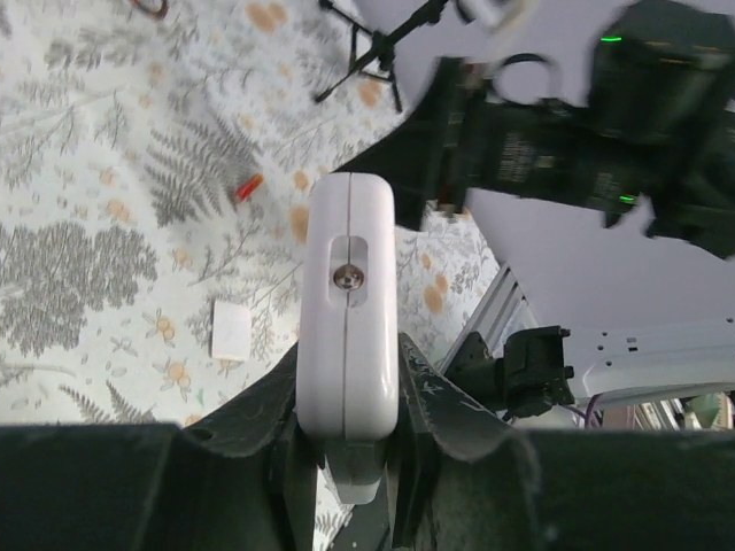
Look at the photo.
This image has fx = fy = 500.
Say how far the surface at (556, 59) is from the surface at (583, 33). I get 4.5 centimetres.
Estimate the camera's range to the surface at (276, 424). I'd say 8.0 centimetres.
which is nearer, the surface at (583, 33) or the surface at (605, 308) Going with the surface at (583, 33).
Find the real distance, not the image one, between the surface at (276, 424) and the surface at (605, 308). Roughly 85.4 centimetres in a straight line.
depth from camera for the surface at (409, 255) 65.0 centimetres or so.
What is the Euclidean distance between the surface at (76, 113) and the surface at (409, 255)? Approximately 40.4 centimetres.
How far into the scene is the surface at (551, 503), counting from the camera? Somewhere near 3.4 centimetres.
